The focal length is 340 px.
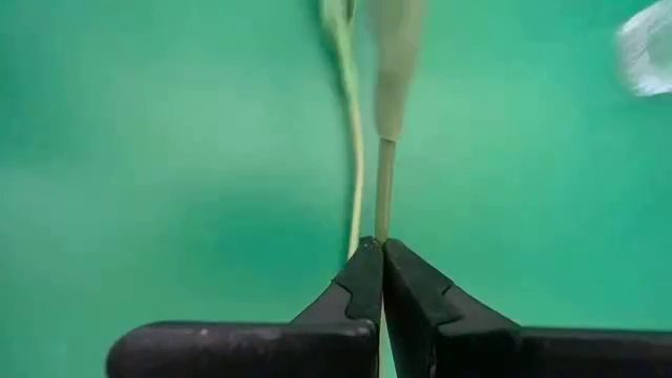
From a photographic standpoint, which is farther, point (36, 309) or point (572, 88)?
point (572, 88)

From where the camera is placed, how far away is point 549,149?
0.762ft

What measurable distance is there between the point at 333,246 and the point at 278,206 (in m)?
0.038

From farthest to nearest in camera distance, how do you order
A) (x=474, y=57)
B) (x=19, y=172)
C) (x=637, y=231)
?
(x=637, y=231) → (x=474, y=57) → (x=19, y=172)

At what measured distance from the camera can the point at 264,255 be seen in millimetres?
183

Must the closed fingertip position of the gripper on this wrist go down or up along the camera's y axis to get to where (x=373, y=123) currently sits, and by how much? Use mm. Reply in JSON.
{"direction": "up", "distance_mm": 59}

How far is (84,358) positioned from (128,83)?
13.5cm

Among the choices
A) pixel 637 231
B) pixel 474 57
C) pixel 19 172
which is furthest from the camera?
pixel 637 231

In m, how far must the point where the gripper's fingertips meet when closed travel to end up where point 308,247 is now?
0.085

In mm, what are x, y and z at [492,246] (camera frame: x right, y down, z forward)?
(101, 35, 223)

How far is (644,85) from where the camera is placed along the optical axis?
0.237m

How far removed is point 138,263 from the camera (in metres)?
0.167

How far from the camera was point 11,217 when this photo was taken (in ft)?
0.498

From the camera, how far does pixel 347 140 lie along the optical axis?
19.4 cm

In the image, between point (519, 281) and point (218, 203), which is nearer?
point (218, 203)

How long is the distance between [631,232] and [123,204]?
0.340 m

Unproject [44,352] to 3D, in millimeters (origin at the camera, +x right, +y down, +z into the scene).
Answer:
(-138, 75, 158)

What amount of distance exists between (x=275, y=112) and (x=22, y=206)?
0.124 m

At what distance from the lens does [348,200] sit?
0.642 feet

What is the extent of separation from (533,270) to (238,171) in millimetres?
205

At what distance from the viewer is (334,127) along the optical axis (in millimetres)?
192

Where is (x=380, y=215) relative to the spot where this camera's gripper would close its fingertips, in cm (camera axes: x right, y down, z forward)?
(1.4, -0.6, 8.9)

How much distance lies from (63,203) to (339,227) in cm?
13.5

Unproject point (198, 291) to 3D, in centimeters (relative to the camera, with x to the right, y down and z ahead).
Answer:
(-7.3, 5.1, 17.6)

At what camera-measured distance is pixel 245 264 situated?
0.180 m

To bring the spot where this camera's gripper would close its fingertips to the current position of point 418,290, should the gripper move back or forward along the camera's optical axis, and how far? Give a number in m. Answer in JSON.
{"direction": "back", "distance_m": 0.042}

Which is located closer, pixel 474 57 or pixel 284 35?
pixel 284 35
